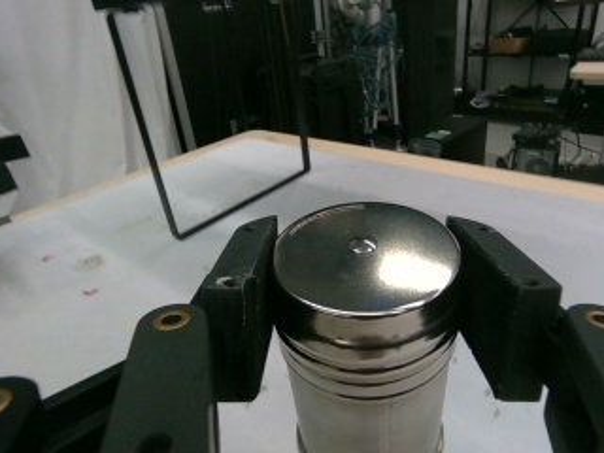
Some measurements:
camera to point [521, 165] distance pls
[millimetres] 1481 mm
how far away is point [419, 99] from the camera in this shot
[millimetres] 2334 mm
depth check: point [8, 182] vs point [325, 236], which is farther point [8, 182]
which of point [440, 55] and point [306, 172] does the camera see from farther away point [440, 55]
